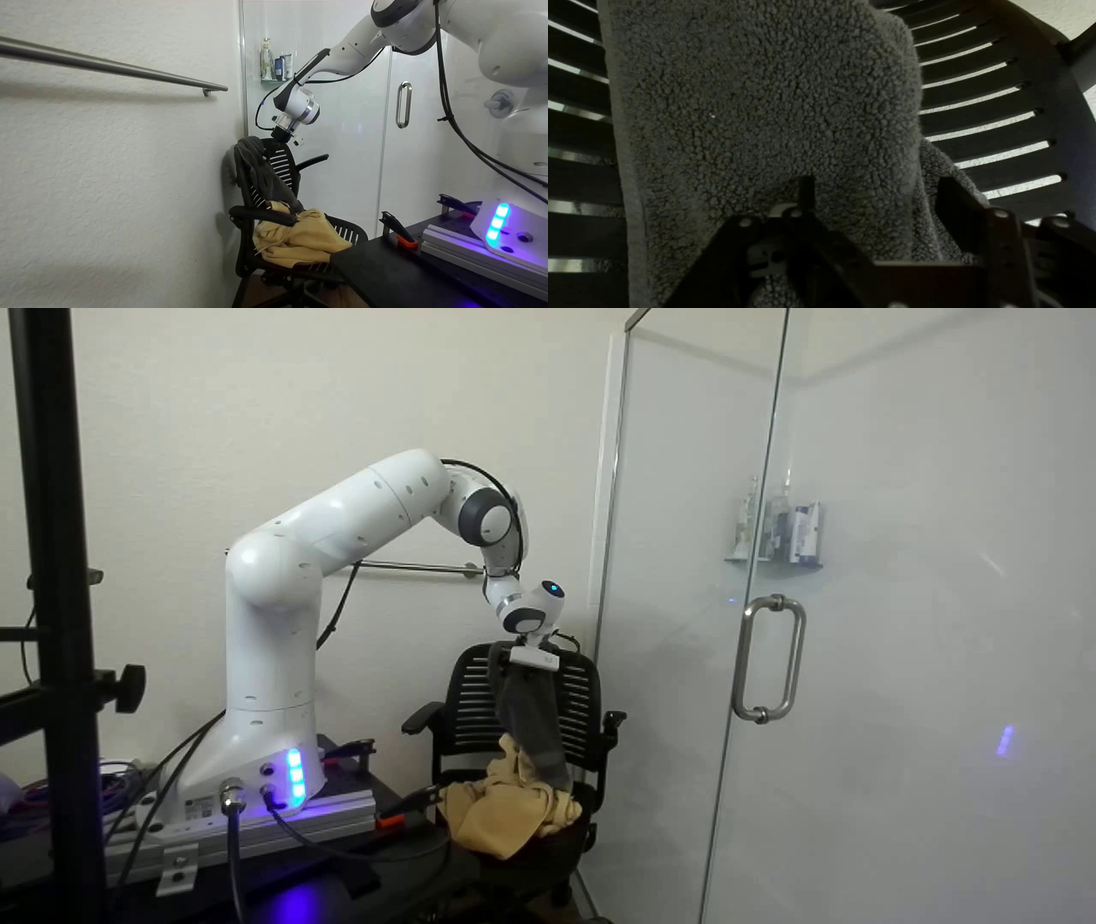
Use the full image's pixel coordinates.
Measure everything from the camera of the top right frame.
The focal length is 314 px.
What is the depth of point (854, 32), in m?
0.158
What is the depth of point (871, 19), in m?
0.157
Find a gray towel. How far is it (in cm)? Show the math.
Position in the image: (762, 107)
Edge pixels: (617, 155), (919, 121)
Size in the image = sqrt((919 - 617)^2 + (155 - 121)^2) = 304 px
Real size ≈ 15.7 cm
Distance from the camera = focal length * real size / size in the image = 314 * 15.7 / 304 = 16.2 cm
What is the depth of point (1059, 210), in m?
0.203
